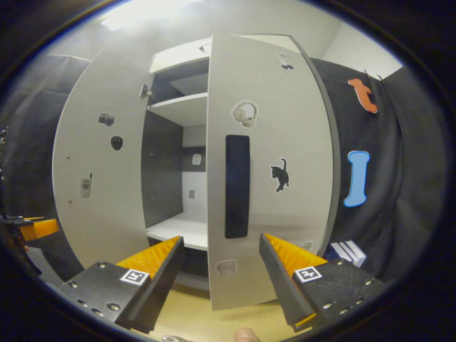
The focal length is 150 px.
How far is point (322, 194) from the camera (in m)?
0.233
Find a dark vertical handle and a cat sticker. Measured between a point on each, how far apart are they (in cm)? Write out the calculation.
Dark vertical handle: at (237, 186), depth ≈ 21.9 cm
Cat sticker: at (280, 175), depth ≈ 22.8 cm
Offset in the image plane ≈ 7.3 cm
Depth offset = 22.8 − 21.9 = 0.9 cm
Distance = √(offset in the image plane² + depth offset²) = √(7.3² + 0.9²) = 7.4 cm
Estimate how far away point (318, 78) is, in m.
0.223
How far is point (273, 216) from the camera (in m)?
0.230
